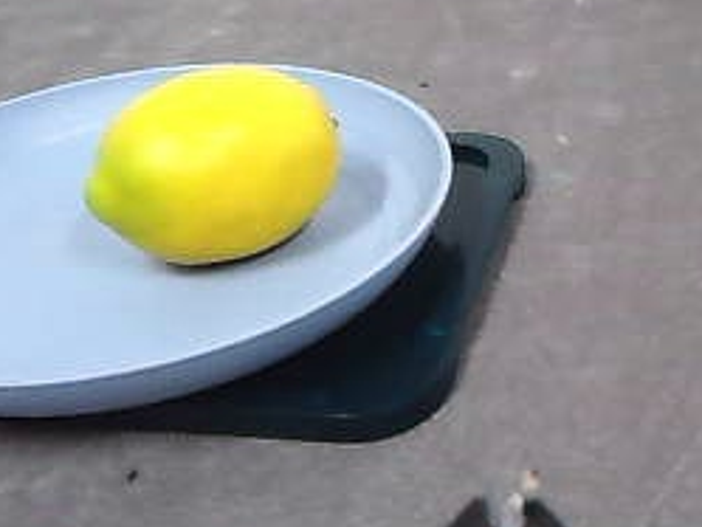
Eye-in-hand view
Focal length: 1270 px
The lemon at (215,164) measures 6.9 cm across.
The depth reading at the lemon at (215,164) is 36.1 cm.
